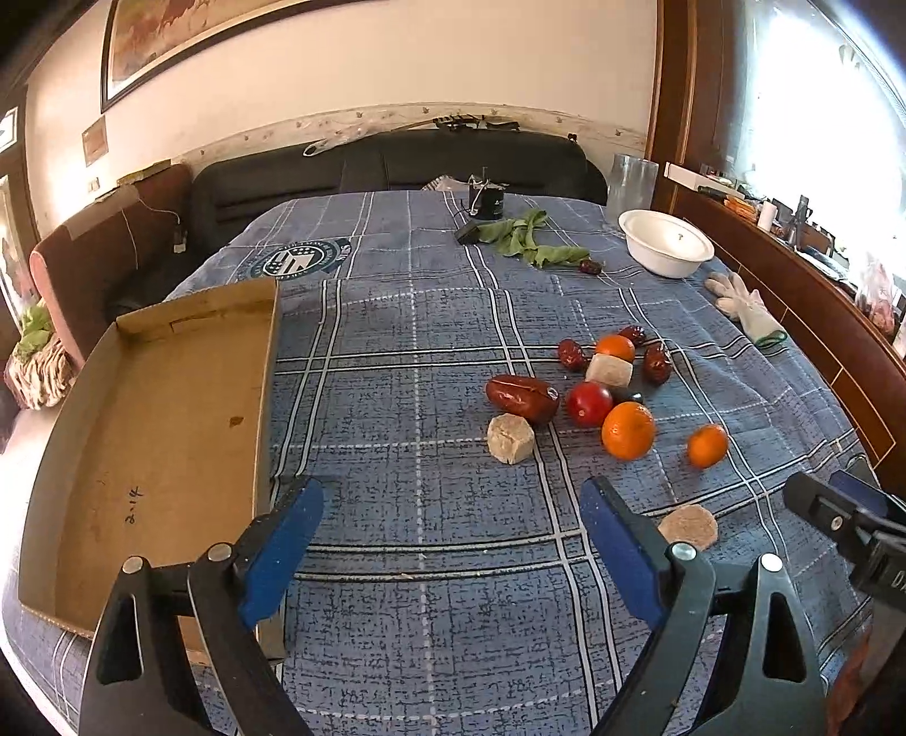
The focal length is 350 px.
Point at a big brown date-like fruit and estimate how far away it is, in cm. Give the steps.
Location: (522, 398)
Edge pixels: (488, 380), (556, 411)
Size in pixels = √((556 - 488)² + (411 - 380)²) = 75 px
True size ≈ 4.7 cm
Distance = focal length · true size / size in pixels = 350 · 4.7 / 75 = 21.9 cm
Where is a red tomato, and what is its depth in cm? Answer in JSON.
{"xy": [589, 403], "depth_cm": 20.8}
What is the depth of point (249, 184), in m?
1.144
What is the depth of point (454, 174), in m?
1.175
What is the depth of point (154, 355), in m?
0.252
